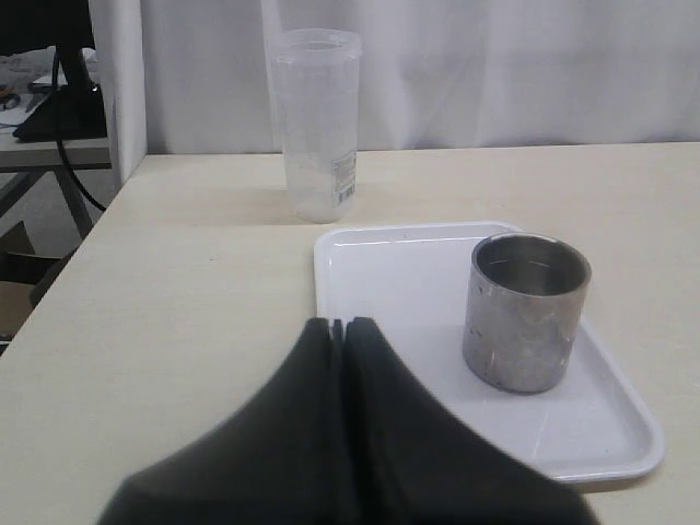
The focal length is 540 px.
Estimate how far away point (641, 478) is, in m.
0.295
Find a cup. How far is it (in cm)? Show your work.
Position in the image: (528, 283)
Edges: (500, 387), (538, 235)
Apparent size = sqrt((538 - 500)**2 + (387 - 235)**2) = 157 px
True size ~ 10.2 cm
Distance from the camera = focal length * true size / apparent size = 540 * 10.2 / 157 = 35.1 cm
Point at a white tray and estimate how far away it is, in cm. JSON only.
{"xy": [588, 429], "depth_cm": 32.2}
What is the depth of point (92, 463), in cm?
31.0
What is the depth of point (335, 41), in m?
0.504
